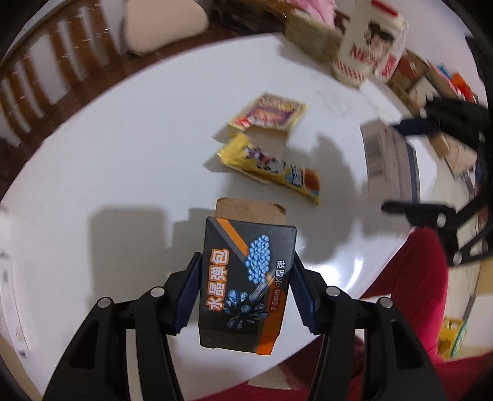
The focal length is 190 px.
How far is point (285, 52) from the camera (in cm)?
27.1
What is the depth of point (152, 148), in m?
0.19
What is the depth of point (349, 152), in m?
0.21
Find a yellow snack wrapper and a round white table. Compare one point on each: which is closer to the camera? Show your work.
Yellow snack wrapper: at (271, 166), depth: about 16.4 cm
Round white table: at (123, 154), depth: about 18.5 cm
Depths: 16.4 < 18.5
Answer: yellow snack wrapper
